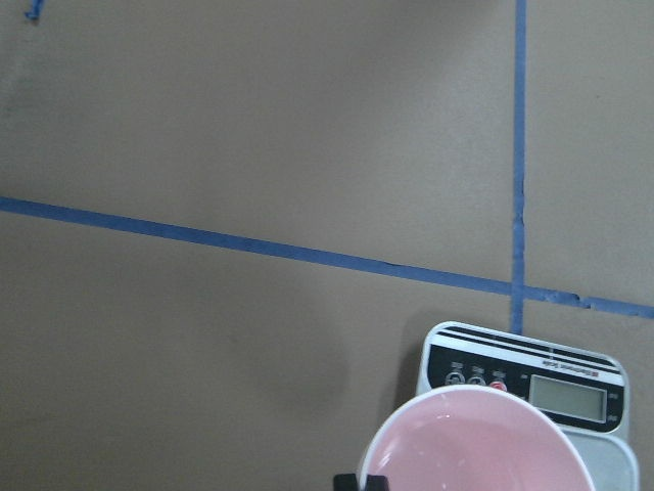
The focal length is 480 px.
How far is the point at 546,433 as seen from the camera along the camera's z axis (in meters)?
0.198

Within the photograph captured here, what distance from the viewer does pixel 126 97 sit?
352 millimetres

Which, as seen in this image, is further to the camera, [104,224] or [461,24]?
[461,24]

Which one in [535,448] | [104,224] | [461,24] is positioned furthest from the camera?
[461,24]

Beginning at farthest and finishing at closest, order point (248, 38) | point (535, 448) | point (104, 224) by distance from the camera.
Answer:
point (248, 38) > point (104, 224) > point (535, 448)

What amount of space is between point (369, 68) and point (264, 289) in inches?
7.94

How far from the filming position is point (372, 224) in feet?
1.160

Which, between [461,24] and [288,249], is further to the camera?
[461,24]

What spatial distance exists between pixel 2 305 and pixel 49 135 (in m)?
0.122

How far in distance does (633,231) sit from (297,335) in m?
0.284

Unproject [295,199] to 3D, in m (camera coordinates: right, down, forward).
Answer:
(-0.023, -0.036, 0.350)

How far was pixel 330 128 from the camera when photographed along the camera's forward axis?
0.369m

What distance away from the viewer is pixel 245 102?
1.197ft

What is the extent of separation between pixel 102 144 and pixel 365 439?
0.274 m

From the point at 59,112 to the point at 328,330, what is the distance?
249 mm

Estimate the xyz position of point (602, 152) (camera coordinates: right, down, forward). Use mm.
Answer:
(232, -80, 400)

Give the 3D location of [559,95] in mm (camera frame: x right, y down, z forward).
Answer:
(200, -132, 409)

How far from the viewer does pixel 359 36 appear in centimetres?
39.5

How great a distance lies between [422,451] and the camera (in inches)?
8.79

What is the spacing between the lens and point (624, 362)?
35.4cm

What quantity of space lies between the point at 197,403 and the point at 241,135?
192 millimetres

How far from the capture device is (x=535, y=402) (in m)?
0.315

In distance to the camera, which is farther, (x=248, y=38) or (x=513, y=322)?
(x=248, y=38)
